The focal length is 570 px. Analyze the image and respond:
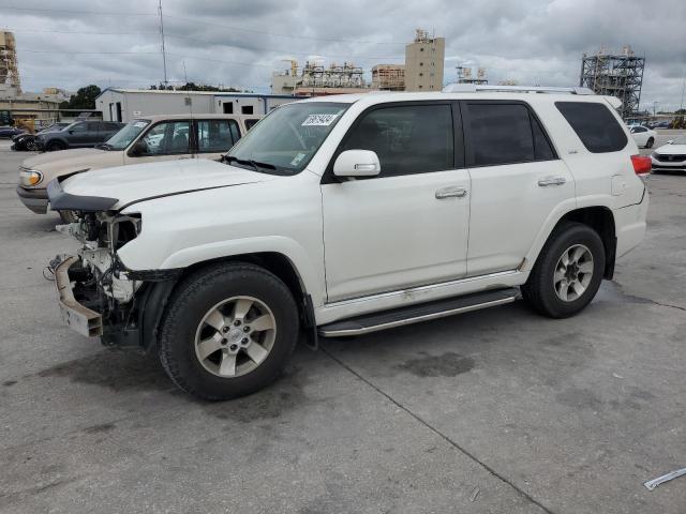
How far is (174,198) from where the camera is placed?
329 cm

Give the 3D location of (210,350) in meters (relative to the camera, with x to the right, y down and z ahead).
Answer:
(-0.80, 0.57, 3.45)

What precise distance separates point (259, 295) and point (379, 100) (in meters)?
1.64

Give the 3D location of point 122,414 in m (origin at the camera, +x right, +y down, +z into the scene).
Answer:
(-1.33, 0.95, 3.42)

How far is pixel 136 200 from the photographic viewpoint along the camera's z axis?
3273 millimetres

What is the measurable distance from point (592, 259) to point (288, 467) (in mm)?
3460

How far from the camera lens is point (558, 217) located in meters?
4.73

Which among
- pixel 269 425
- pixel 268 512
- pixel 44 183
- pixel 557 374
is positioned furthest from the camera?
pixel 44 183

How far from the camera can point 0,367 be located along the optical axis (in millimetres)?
4059

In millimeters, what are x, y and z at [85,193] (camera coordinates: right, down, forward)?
(-1592, -394, 3506)

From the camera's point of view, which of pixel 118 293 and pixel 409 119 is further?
pixel 409 119

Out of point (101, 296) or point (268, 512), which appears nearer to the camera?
point (268, 512)

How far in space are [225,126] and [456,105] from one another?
5618mm

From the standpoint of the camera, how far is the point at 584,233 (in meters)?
4.92

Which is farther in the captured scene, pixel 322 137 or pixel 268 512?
pixel 322 137

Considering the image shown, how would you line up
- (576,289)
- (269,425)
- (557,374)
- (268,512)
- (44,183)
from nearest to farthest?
(268,512), (269,425), (557,374), (576,289), (44,183)

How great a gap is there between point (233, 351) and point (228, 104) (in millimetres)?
26990

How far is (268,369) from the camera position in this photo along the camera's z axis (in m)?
3.63

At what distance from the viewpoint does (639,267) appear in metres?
7.04

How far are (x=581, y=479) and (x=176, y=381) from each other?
228 cm

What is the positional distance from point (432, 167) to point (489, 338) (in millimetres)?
1538

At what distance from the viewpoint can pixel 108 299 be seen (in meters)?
3.48

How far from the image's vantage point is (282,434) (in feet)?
10.6
